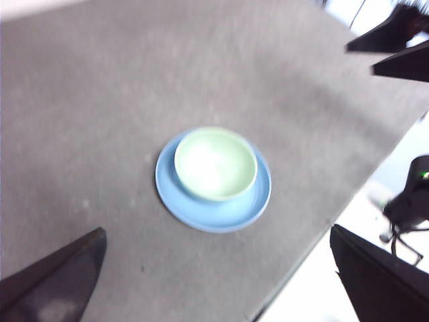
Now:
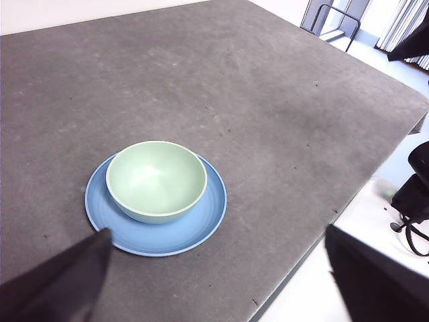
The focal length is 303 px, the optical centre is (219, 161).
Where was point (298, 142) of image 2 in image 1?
[297, 143]
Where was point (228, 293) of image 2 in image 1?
[222, 305]
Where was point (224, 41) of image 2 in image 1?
[226, 20]
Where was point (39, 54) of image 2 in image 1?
[34, 44]
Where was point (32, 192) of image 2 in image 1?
[38, 207]
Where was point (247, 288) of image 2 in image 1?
[240, 301]
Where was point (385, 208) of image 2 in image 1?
[376, 218]
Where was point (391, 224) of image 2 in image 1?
[380, 236]
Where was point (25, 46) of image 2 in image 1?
[19, 36]
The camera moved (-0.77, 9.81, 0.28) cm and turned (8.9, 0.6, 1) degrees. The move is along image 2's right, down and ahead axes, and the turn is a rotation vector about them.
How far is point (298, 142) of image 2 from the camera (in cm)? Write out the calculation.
In image 1: (297, 143)
Lens distortion: small
Corrected for the turn = (297, 143) rotated by (-8.9, -0.6, -1) degrees = (294, 189)
Parallax in y = 189 - 142 = 47 px
Pixels from centre = 189 - 161 = 28 px
Depth = (focal length × move down - pixels from centre × move ahead) / parallax = (303 × 9.81 - 28 × 0.28) / 47 = (2972.43 - 7.84) / 47 = 2964.59 / 47 = 63.1 cm
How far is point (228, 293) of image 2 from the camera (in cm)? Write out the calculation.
In image 1: (222, 305)
Lens distortion: small
Corrected for the turn = (222, 305) rotated by (-8.9, -0.6, -1) degrees = (222, 368)
Parallax in y = 368 - 293 = 75 px
Pixels from centre = 368 - 161 = 207 px
Depth = (focal length × move down - pixels from centre × move ahead) / parallax = (303 × 9.81 - 207 × 0.28) / 75 = (2972.43 - 57.96) / 75 = 2914.47 / 75 = 38.9 cm
